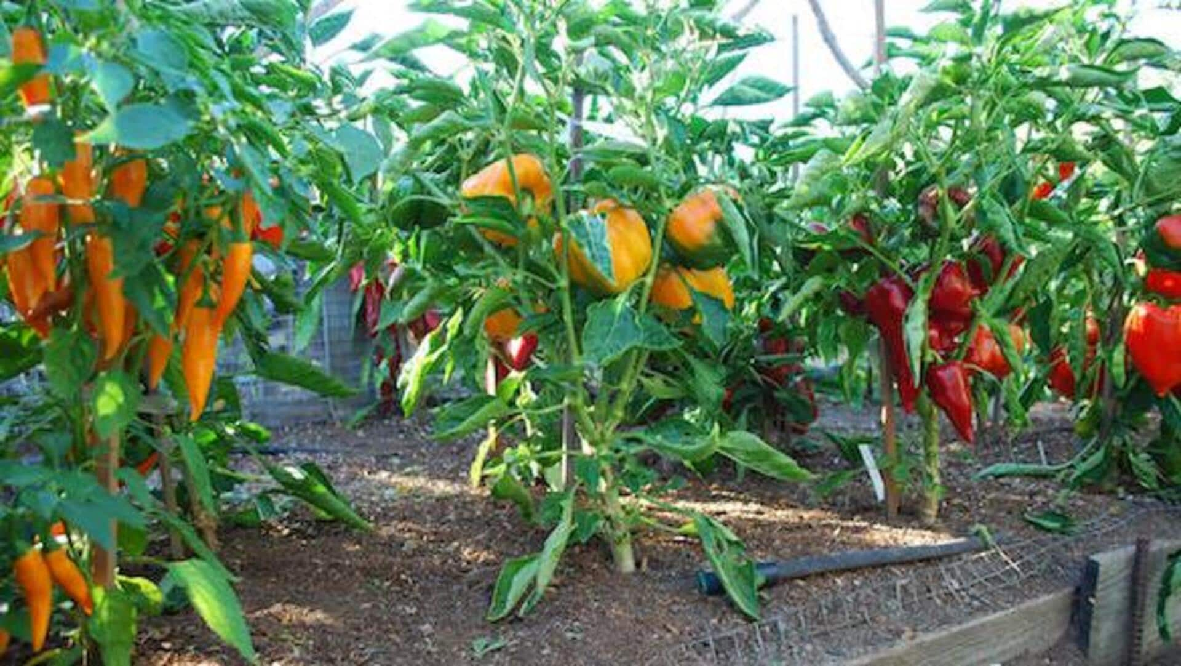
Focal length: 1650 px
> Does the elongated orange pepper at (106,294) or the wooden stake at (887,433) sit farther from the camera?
The wooden stake.
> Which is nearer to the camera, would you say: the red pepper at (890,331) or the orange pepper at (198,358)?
The orange pepper.
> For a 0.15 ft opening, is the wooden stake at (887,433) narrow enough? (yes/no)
Yes.
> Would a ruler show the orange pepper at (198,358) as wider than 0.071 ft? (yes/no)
Yes.
